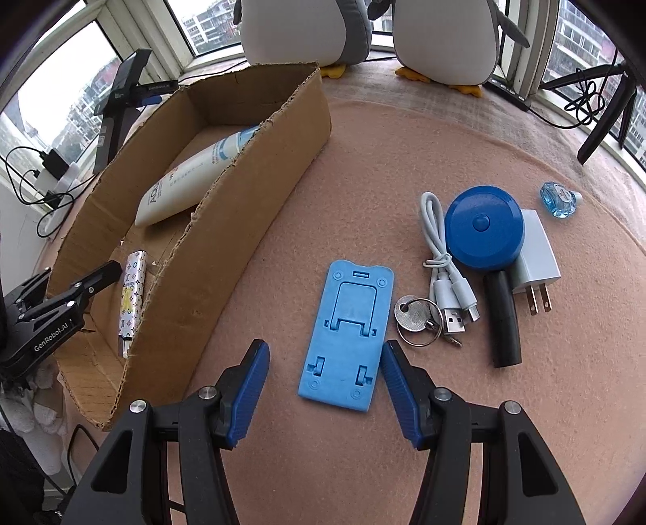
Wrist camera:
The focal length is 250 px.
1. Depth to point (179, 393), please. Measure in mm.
119 mm
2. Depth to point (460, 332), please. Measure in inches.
4.4 in
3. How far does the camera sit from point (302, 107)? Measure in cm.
12.1 cm
